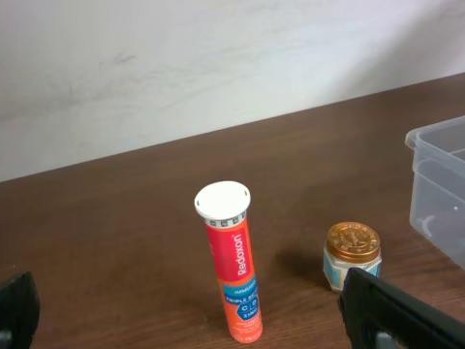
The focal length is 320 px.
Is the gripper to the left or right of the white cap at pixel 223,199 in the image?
left
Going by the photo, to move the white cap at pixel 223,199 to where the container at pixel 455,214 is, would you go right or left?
right
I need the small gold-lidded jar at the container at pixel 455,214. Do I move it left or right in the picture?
right
